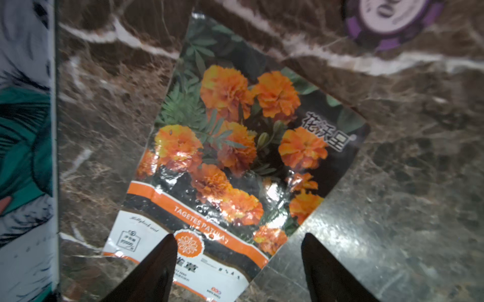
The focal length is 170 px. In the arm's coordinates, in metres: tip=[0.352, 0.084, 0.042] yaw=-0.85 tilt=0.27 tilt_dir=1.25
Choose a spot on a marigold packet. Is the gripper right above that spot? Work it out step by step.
Marigold packet: at (254, 142)
Going straight down, the gripper lands at: (242, 217)
Gap right in the image ≈ 0.007 m
Gap up in the image ≈ 0.049 m
Image right, in the arm's axes = (cos(yaw), sin(yaw)) = (cos(-0.85), sin(-0.85)) = (0.660, -0.751)
Image up, in the arm's axes = (-sin(yaw), cos(yaw)) = (0.751, 0.660)
Move = gap right × image right + gap up × image up = 0.007 × (0.660, -0.751) + 0.049 × (0.751, 0.660) = (0.041, 0.027) m
New position = tip + move = (0.352, 0.084) + (0.041, 0.027) = (0.393, 0.111) m
Length of the move = √(0.041² + 0.027²) = 0.049 m
Lined up (within 0.02 m)? 0.049 ≥ 0.02, so no
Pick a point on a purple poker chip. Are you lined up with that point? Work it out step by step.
Purple poker chip: at (384, 23)
Going straight down, the gripper lands at: (242, 217)
Gap right in the image ≈ 0.068 m
Gap up in the image ≈ 0.104 m
Image right, in the arm's axes = (cos(yaw), sin(yaw)) = (cos(-0.85), sin(-0.85)) = (0.660, -0.751)
Image up, in the arm's axes = (-sin(yaw), cos(yaw)) = (0.751, 0.660)
Move = gap right × image right + gap up × image up = 0.068 × (0.660, -0.751) + 0.104 × (0.751, 0.660) = (0.123, 0.018) m
New position = tip + move = (0.352, 0.084) + (0.123, 0.018) = (0.475, 0.102) m
Length of the move = √(0.123² + 0.018²) = 0.124 m
Lined up (within 0.02 m)? 0.124 ≥ 0.02, so no
